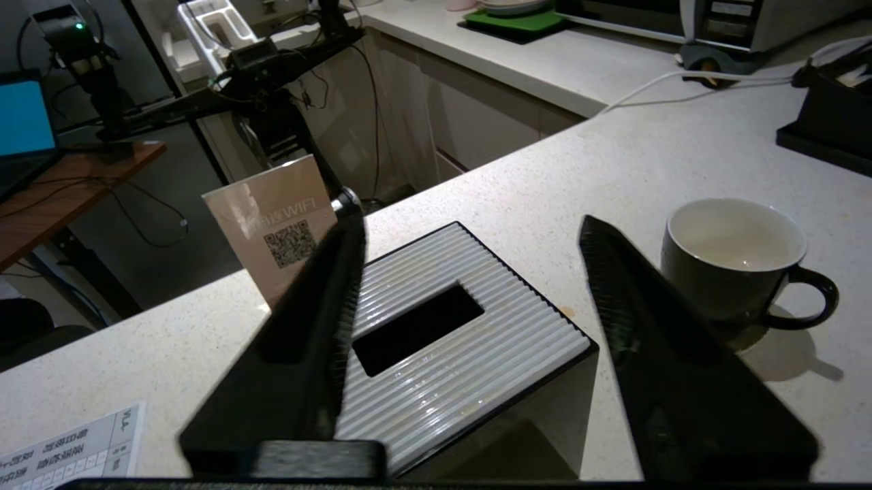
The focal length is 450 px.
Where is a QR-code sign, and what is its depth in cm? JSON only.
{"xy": [291, 243], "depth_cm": 44.6}
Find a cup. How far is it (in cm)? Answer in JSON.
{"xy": [734, 243], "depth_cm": 36.1}
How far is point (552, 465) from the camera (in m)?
0.273
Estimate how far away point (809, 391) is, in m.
0.336
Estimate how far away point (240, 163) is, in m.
1.586
